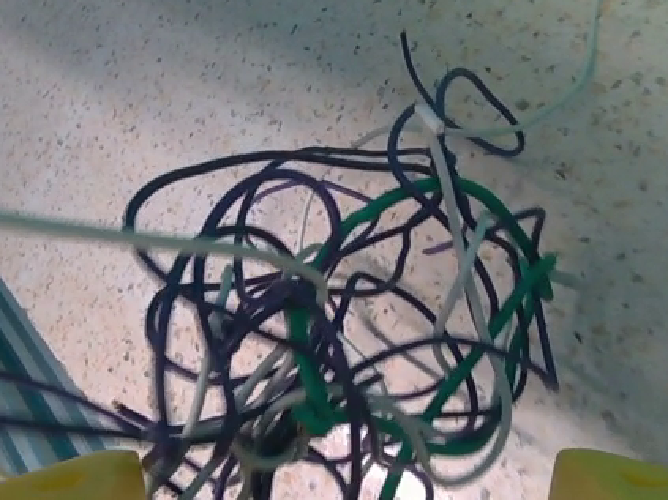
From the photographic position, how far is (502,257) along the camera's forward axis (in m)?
0.17

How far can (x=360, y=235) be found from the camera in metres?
0.20

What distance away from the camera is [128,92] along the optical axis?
0.996ft

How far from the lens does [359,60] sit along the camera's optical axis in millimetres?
215

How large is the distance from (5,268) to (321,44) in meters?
0.24

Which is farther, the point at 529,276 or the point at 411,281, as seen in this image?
the point at 411,281

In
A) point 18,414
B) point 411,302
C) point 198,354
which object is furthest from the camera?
point 18,414

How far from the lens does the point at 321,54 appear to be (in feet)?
0.74

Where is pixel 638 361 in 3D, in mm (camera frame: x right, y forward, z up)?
(72, 145, -27)

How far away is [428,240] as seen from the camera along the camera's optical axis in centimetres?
18.6

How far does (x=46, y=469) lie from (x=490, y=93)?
0.15m

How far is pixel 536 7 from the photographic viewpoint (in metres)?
0.18

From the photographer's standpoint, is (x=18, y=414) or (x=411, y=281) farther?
(x=18, y=414)

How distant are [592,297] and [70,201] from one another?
263 millimetres

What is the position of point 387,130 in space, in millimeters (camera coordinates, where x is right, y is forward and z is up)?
(17, 202, 39)

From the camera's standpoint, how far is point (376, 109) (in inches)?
8.14

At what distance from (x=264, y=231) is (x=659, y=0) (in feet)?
0.44

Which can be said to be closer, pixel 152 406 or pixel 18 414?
pixel 152 406

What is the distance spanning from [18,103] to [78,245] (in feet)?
0.44

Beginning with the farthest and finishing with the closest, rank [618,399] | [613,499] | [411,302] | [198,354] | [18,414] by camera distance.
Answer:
1. [18,414]
2. [198,354]
3. [411,302]
4. [618,399]
5. [613,499]

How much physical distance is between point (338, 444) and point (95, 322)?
149 millimetres

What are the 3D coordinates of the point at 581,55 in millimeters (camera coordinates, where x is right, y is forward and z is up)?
(67, 167, 53)

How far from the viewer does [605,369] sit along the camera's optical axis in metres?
0.15
